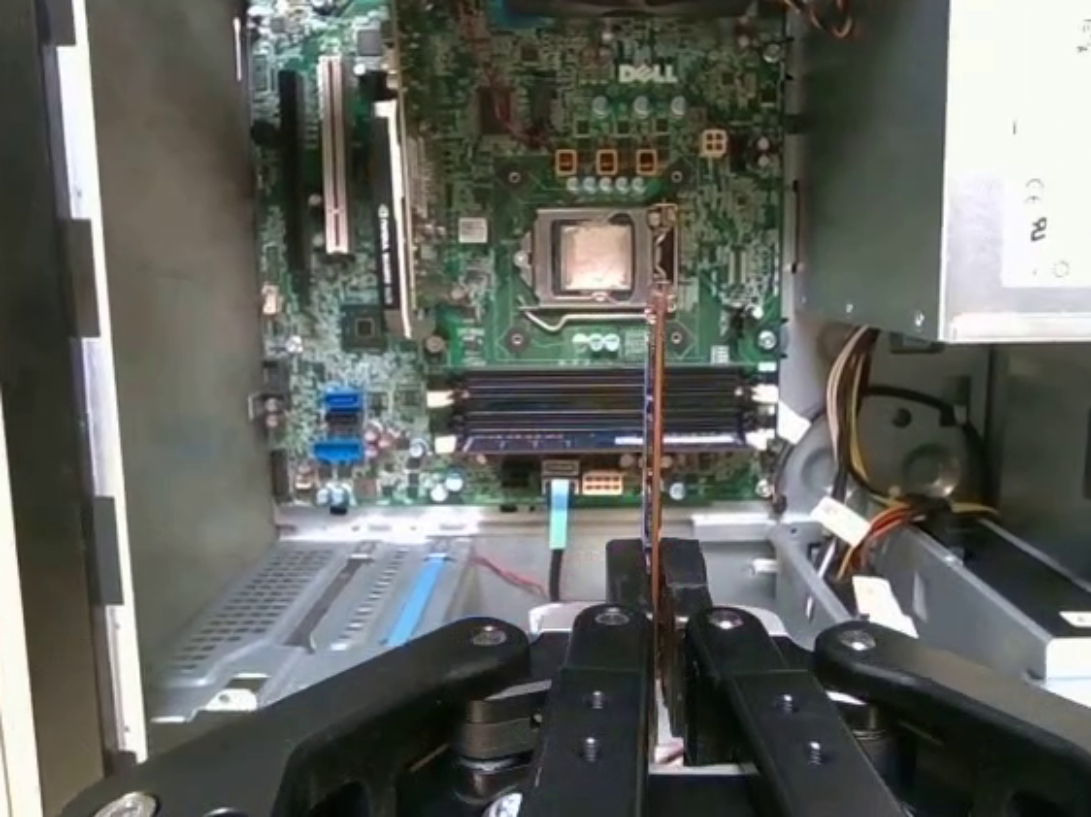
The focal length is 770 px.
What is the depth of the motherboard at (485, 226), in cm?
36.2
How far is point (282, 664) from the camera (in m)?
0.261
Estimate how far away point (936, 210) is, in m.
0.225
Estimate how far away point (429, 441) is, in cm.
37.1
